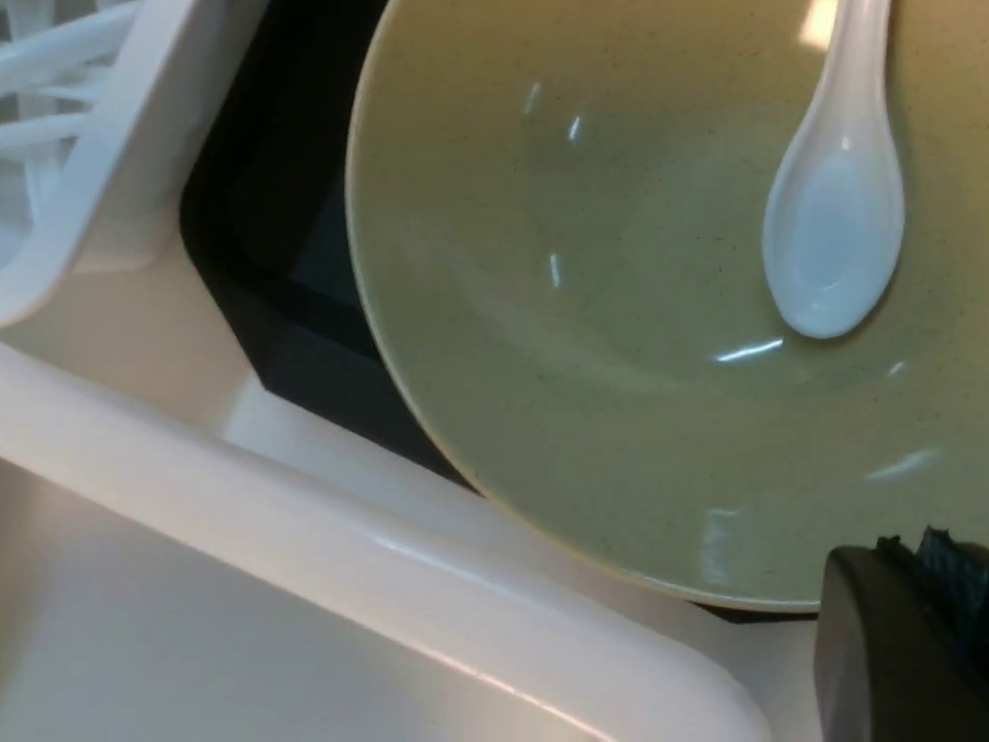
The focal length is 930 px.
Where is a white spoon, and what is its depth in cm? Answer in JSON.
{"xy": [832, 225], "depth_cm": 29.3}
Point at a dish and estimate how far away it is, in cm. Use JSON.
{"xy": [709, 444], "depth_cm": 28.7}
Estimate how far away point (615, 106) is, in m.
0.31
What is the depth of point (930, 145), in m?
0.28
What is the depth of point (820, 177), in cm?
29.3
